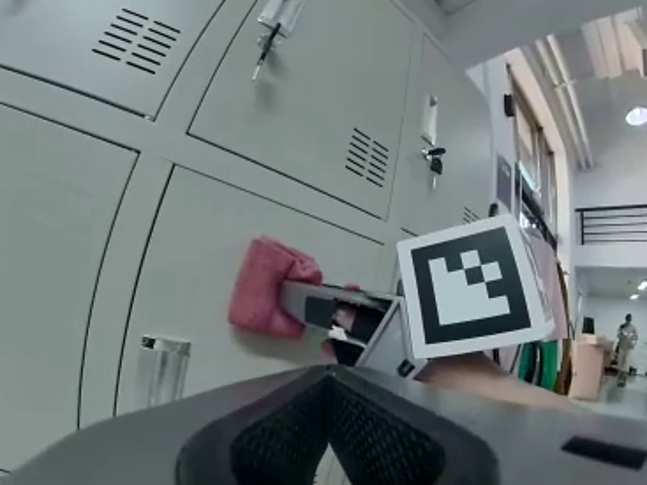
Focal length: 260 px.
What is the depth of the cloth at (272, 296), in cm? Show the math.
Actual span ≈ 7.8 cm
Edge pixels: (260, 332), (290, 247)
Span in pixels = √((290 - 260)² + (332 - 247)²) = 90 px
Depth = focal length × actual span / span in pixels = 260 × 7.8 / 90 = 22.5 cm
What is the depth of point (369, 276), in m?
0.330
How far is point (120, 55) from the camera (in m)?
0.177
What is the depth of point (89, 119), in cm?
16.7
